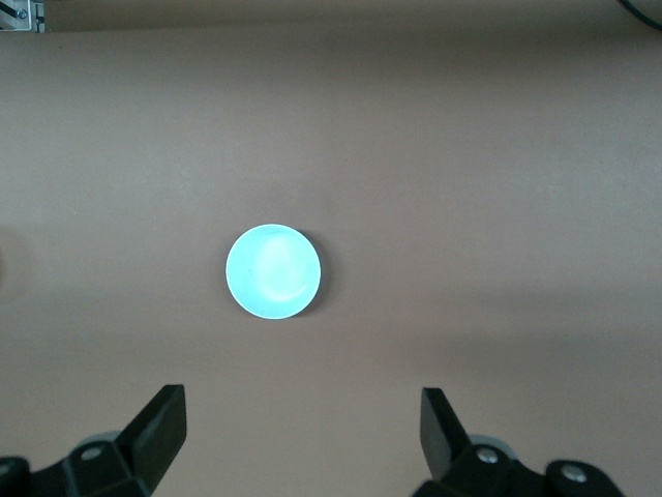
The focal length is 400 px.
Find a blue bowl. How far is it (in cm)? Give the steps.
Position in the image: (273, 270)
Edge pixels: (226, 271), (321, 271)
Size in the image = 321 - 226 = 95 px
True size ≈ 12.3 cm
Depth = focal length × true size / size in the image = 400 × 12.3 / 95 = 51.8 cm
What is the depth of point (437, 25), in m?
0.511
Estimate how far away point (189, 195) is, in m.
0.548
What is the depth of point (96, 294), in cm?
56.7
